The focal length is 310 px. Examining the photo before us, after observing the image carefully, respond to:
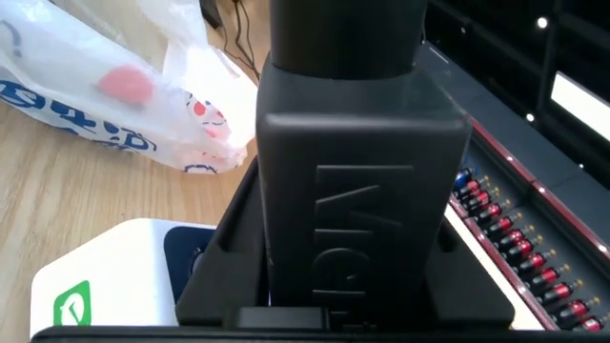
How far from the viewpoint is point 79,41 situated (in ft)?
0.48

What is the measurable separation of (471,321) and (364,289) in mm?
23

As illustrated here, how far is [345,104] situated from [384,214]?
0.02m

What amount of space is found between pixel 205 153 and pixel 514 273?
2115mm

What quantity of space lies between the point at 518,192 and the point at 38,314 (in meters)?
2.48

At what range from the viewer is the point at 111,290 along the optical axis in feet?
0.36

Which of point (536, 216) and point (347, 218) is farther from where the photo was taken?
point (536, 216)

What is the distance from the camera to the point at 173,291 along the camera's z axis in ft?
0.37

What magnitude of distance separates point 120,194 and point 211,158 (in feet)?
0.26

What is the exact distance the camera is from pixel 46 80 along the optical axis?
144 mm

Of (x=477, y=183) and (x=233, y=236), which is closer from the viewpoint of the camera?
(x=233, y=236)

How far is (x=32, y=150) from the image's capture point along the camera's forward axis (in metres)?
0.16

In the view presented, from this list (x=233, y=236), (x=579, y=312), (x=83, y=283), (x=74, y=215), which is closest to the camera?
(x=233, y=236)

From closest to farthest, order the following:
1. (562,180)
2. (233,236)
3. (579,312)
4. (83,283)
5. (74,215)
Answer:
(233,236), (83,283), (74,215), (579,312), (562,180)

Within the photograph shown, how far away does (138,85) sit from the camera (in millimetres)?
172

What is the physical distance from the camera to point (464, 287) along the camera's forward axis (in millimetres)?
71

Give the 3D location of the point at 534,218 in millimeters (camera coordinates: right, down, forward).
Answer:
(1458, 306, 1940)

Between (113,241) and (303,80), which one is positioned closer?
(303,80)

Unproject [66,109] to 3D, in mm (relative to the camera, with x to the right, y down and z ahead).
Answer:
(-124, -32, 161)

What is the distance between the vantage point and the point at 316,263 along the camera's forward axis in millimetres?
67

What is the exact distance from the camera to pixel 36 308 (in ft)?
0.38

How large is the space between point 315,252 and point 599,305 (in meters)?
2.27

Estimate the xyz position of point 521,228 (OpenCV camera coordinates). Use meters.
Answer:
(1.365, 0.362, 1.920)
